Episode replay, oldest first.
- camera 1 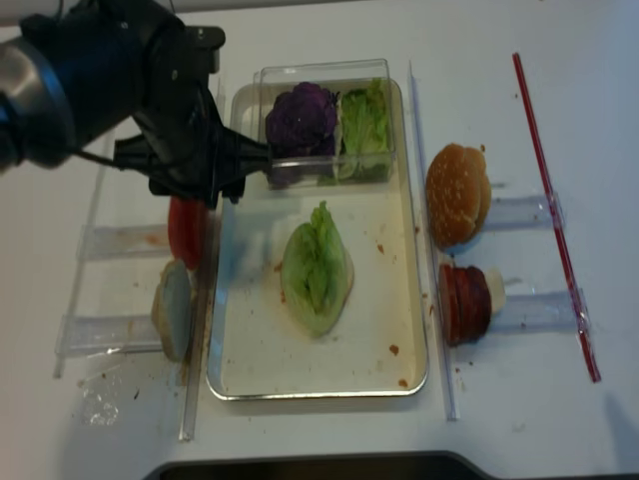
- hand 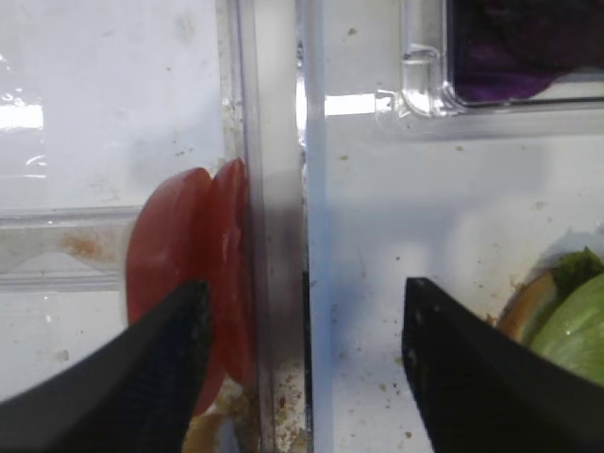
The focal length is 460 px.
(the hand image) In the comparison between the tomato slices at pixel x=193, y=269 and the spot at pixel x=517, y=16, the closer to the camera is the tomato slices at pixel x=193, y=269.
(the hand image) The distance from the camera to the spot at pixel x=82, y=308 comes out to 212mm.
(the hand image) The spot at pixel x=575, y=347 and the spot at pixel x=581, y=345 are 2mm apart.
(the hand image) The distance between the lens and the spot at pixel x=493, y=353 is 80mm.
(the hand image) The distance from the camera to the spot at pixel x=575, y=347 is 169mm.
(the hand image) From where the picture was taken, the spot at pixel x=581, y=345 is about 168mm away.
